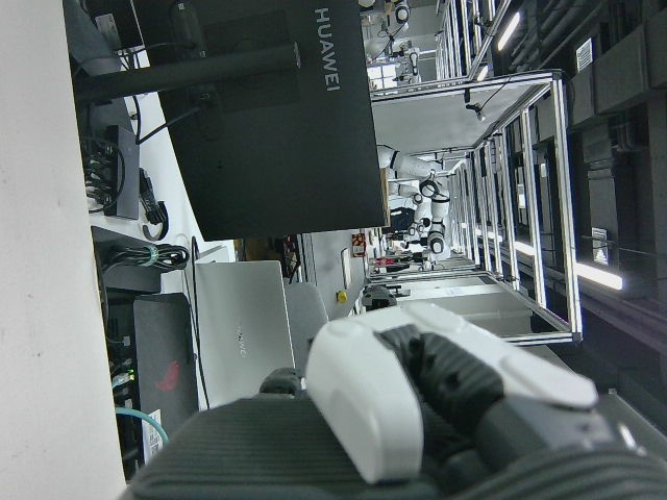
The distance from the camera to the dark monitor @ <262, 114> is 74.0 cm.
As the crow flies, the spot at <318, 154> to the spot at <286, 77> is 12.1 cm.
Measured from the camera, the spot at <318, 154> is 74.4 cm away.
In camera coordinates, the spot at <82, 105> has a depth of 68.4 cm.
